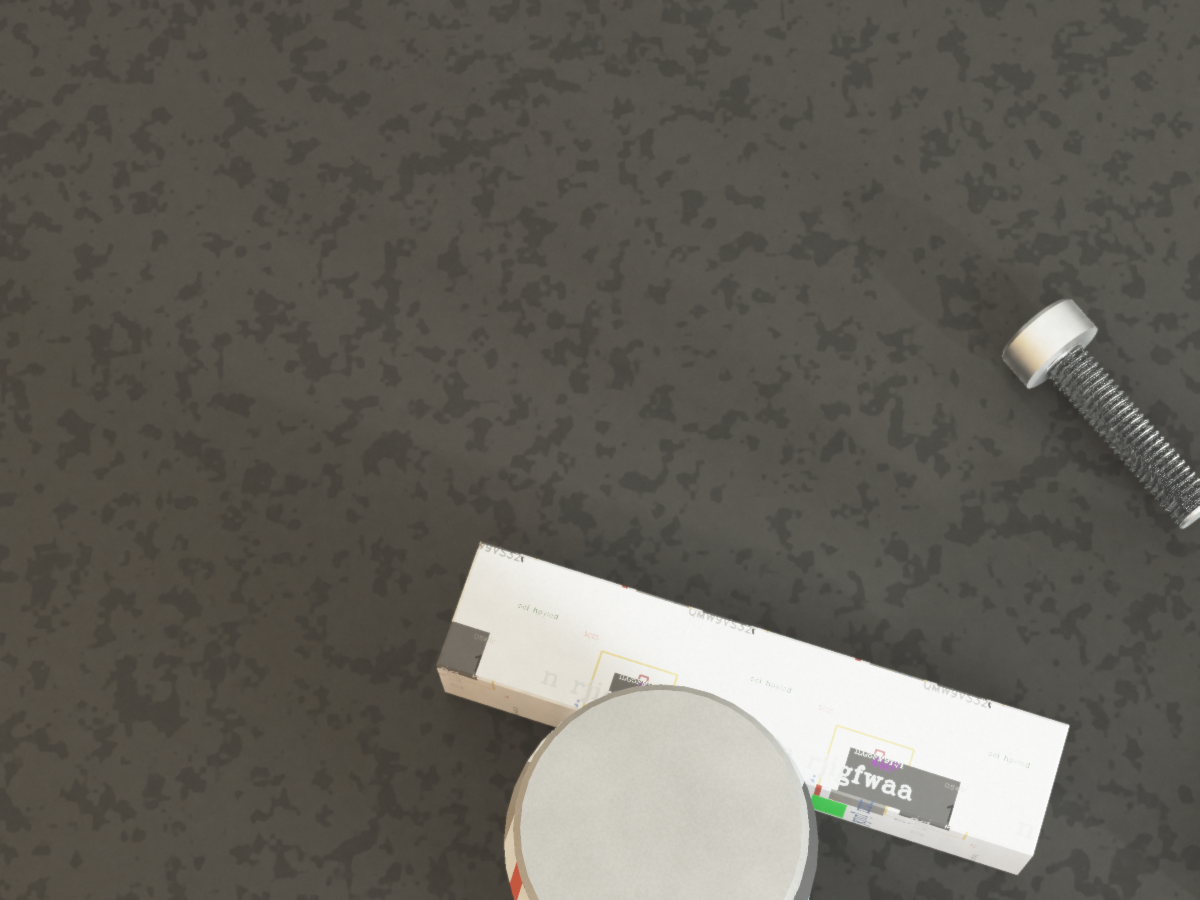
How far into the scene is point (966,566), counting from the camera? 0.86 m
In three-dimensional space, how far apart are the bolt near (1101,403) and point (711,688)? 0.16 m
The box near (801,691) is how far from point (825,826)? 0.05 m
What's the camera's distance to point (825,826)? 0.84 m
Point (806,610) is how far from point (966,566)? 0.06 m
Given 0.44 m, is the box near (801,691) nearer the camera than that? nope
Estimate depth: the bolt near (1101,403). 0.86 m
